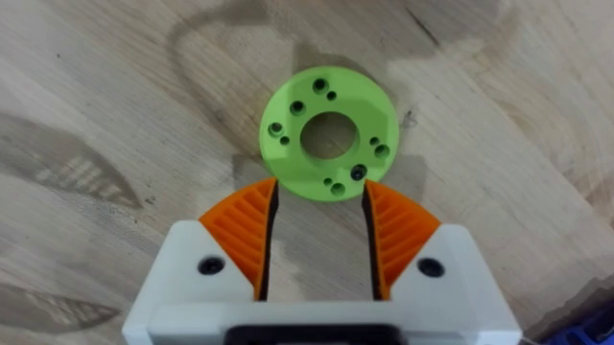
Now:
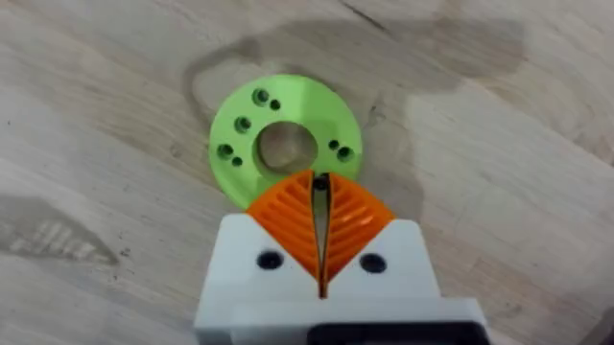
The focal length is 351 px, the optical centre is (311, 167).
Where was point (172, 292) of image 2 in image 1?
hidden
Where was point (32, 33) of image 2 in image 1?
out of view
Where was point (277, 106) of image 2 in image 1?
[333, 98]
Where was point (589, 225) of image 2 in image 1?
[554, 243]
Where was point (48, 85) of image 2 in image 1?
[106, 27]
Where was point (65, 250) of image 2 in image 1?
[91, 188]
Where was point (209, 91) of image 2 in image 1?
[266, 66]
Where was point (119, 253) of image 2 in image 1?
[144, 200]
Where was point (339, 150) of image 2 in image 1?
[377, 147]
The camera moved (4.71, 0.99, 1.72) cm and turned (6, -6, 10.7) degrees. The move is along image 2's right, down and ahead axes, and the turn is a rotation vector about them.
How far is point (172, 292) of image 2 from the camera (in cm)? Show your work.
Same point in image 1: hidden, so can't triangulate
Estimated depth ≈ 24.8 cm
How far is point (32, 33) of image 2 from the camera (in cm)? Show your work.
Same point in image 1: out of view, so can't triangulate
Estimated depth ≈ 20.3 cm
